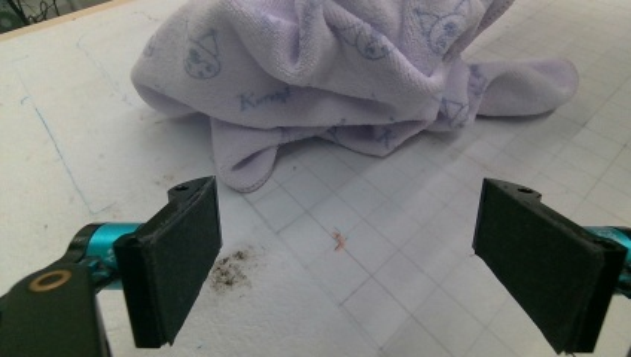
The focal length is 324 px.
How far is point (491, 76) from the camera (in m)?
0.205
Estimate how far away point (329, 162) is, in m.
0.195
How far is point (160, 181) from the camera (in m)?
0.189
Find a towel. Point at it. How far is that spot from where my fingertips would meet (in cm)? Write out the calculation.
Where the fingertips would meet: pixel (343, 200), depth ≈ 11.4 cm
Towel: pixel (335, 67), depth ≈ 15.6 cm
Ahead = object depth - fingertip depth = 15.6 - 11.4 = 4.2 cm
Right of the fingertips ≈ 0.0 cm
Down from the fingertips ≈ -6.1 cm
Distance = √(ahead² + right² + down²) = √(4.2² + 0.0² + (-6.1)²) = 7.4 cm
